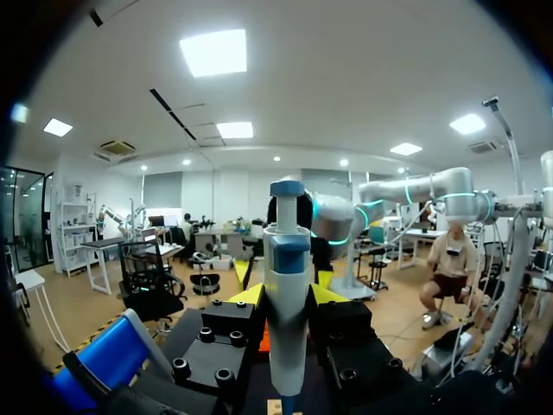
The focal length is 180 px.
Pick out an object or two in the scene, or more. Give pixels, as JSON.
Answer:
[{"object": "pipette", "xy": [287, 286]}]

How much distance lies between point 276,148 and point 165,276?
3259 mm

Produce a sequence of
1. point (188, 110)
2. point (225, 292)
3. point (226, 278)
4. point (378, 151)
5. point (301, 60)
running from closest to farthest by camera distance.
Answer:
point (301, 60) < point (188, 110) < point (225, 292) < point (226, 278) < point (378, 151)

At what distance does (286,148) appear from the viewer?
3.777m

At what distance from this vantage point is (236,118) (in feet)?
8.355

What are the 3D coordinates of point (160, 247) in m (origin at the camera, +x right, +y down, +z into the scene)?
(-1.553, 0.387, 1.880)

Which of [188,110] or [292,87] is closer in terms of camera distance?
[292,87]

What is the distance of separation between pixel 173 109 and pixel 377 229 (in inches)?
135.15

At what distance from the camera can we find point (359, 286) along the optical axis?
93.14 inches

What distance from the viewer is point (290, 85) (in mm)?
1764

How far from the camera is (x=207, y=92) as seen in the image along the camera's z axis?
1.710 m

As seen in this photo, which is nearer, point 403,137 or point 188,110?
point 188,110

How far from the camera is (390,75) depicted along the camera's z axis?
1.312 metres

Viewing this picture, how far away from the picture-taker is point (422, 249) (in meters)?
4.360

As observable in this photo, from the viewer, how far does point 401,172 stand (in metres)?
5.350

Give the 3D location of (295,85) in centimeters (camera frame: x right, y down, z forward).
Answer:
(11.7, -155.4, 176.6)

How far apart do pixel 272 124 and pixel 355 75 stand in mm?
1673

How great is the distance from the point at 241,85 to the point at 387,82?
1.711 metres
